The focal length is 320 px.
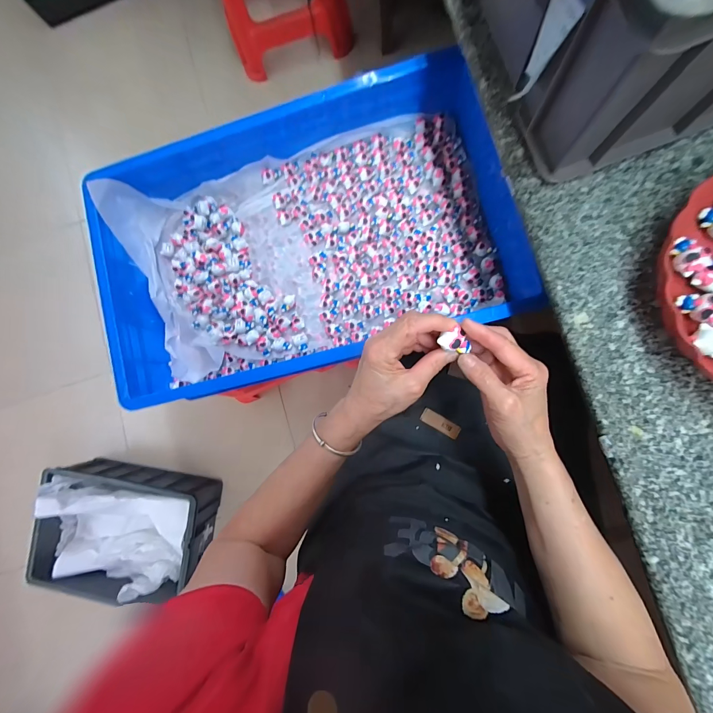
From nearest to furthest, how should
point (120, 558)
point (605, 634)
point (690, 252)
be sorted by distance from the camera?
point (605, 634), point (690, 252), point (120, 558)

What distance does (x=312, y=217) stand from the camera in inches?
23.01

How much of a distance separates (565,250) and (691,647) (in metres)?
0.387

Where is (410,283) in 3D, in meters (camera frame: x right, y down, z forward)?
(0.091, -0.122, 0.541)

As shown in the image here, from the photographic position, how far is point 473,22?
1.196 feet

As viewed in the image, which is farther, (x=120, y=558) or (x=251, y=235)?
(x=120, y=558)

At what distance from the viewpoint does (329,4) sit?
1.030m

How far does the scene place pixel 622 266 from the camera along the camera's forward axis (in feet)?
1.066

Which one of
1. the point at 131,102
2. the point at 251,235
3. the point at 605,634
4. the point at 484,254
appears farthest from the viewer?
the point at 131,102

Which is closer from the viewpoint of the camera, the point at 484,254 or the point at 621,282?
the point at 621,282

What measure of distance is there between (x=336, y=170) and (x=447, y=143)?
0.645 feet

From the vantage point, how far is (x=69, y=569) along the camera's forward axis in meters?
1.082

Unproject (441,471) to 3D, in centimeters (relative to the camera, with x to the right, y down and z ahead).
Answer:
(11.4, 15.4, 43.5)

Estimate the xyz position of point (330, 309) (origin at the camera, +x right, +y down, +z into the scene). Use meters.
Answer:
(-0.045, -0.082, 0.566)

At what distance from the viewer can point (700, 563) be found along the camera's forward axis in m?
0.299

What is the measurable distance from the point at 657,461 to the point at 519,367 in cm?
17.0

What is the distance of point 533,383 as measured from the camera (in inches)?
11.36

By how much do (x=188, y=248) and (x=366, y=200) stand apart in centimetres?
33.1

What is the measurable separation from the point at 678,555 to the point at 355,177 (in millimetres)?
641

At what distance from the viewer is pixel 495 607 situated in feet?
0.853

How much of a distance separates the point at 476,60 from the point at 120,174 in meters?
0.552

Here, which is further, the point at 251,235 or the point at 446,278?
the point at 251,235

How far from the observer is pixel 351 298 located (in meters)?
0.560
